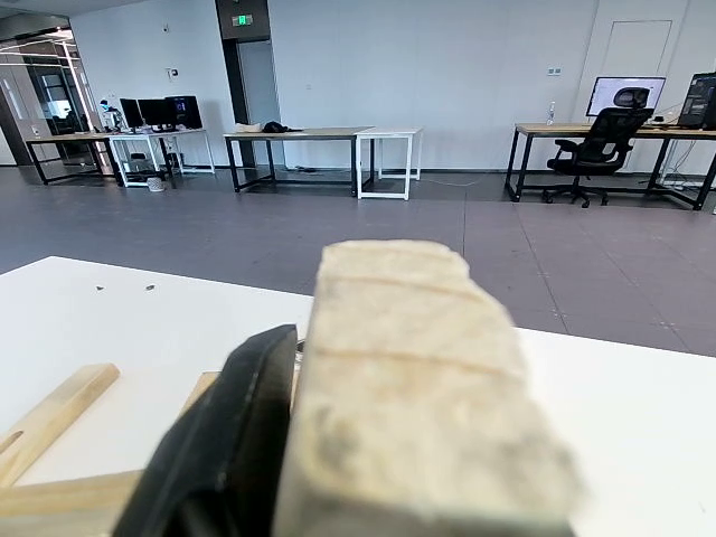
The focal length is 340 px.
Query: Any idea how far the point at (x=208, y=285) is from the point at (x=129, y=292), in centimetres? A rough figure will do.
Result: ~11 cm
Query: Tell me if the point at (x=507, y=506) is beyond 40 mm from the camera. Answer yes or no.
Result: yes
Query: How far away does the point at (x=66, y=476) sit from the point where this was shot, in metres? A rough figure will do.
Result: ~0.25 m
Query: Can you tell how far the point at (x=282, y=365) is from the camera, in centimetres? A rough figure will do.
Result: ~7 cm
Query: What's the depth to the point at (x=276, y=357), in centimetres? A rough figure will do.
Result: ~7 cm
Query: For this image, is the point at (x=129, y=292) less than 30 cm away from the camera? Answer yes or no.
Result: no
